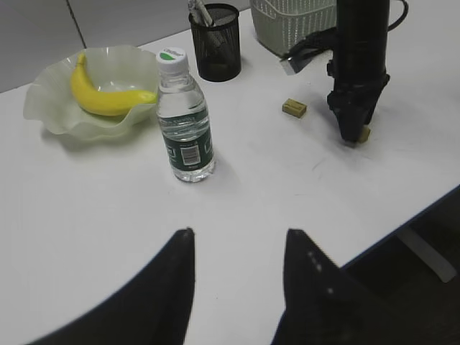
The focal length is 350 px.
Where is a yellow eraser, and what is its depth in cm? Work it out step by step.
Pixel: (295, 108)
Edge pixels: (284, 103), (305, 112)
Span in pixels = sqrt((305 - 284)**2 + (112 - 103)**2) = 23 px
Actual span ~ 3.4 cm
Distance = focal length * actual span / span in pixels = 350 * 3.4 / 23 = 51.7 cm
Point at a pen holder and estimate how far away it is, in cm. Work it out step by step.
Pixel: (216, 42)
Edge pixels: (194, 43), (238, 41)
Span in pixels = sqrt((238 - 194)**2 + (43 - 41)**2) = 44 px
Actual span ~ 7.2 cm
Distance = focal length * actual span / span in pixels = 350 * 7.2 / 44 = 57.3 cm
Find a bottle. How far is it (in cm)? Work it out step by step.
Pixel: (182, 116)
Edge pixels: (159, 121), (207, 108)
Span in pixels = sqrt((207 - 159)**2 + (121 - 108)**2) = 50 px
Actual span ~ 5.3 cm
Distance = focal length * actual span / span in pixels = 350 * 5.3 / 50 = 37.1 cm
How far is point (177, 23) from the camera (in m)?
0.715
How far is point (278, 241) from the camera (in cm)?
38.7
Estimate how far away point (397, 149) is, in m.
0.470
